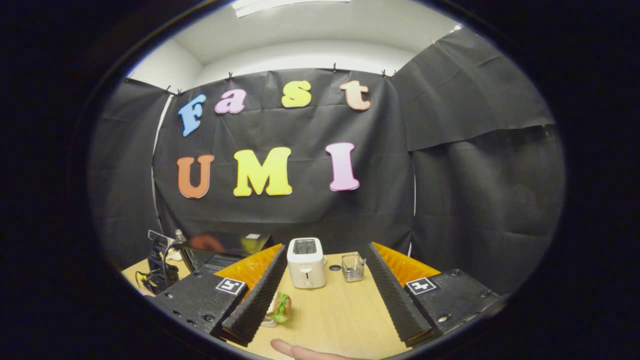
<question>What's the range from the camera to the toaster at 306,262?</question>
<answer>From the viewpoint of this photo, the toaster at 306,262 is 18 inches away.</answer>
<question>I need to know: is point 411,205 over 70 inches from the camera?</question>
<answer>no</answer>
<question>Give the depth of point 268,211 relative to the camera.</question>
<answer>From the lens, point 268,211 is about 33 inches away.</answer>
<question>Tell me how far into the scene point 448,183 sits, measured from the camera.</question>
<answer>Measured from the camera, point 448,183 is 25 inches away.</answer>
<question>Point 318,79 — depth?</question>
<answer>The distance from the camera to point 318,79 comes out to 36 inches.</answer>
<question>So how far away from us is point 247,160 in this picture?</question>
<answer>Along the camera's viewing axis, point 247,160 is 34 inches out.</answer>
